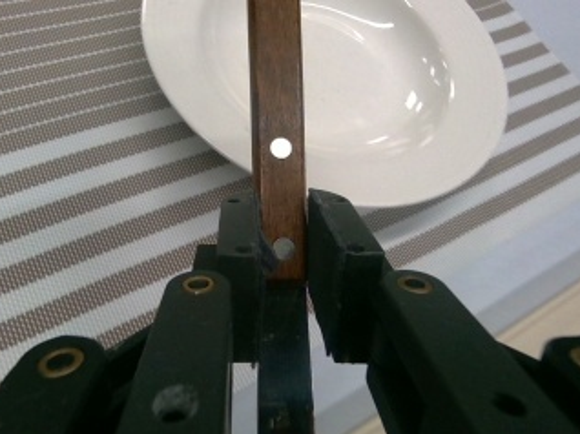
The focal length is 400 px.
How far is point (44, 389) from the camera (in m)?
0.053
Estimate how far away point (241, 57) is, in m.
0.240
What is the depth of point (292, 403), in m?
0.084
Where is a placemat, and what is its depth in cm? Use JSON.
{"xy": [42, 185], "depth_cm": 19.3}
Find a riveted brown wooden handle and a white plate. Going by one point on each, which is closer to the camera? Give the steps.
Riveted brown wooden handle: pixel (283, 86), depth ≈ 10.3 cm
White plate: pixel (405, 82), depth ≈ 25.2 cm
Comparison: 10.3 < 25.2
Closer: riveted brown wooden handle
